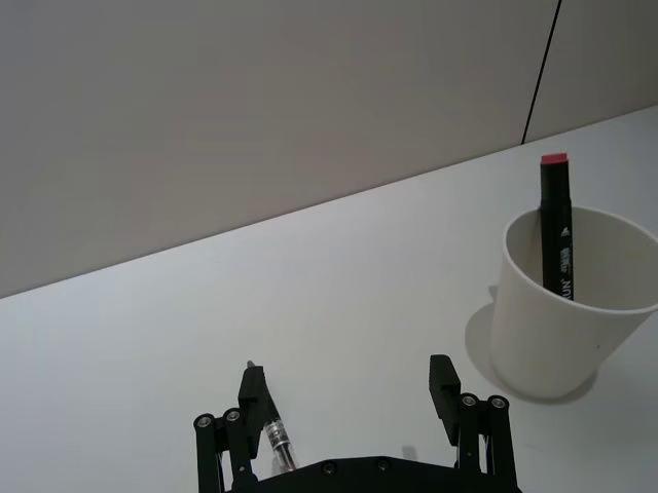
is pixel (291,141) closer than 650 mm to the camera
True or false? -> True.
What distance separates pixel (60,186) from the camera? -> Around 332 mm.
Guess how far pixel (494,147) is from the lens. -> About 509 mm.
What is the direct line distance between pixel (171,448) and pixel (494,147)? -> It comes to 470 mm.
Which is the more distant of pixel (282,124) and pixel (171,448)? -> Looks like pixel (282,124).
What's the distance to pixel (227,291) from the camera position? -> Estimated at 364 mm.
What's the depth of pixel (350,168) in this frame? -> Pixel (350,168) sits about 441 mm away.
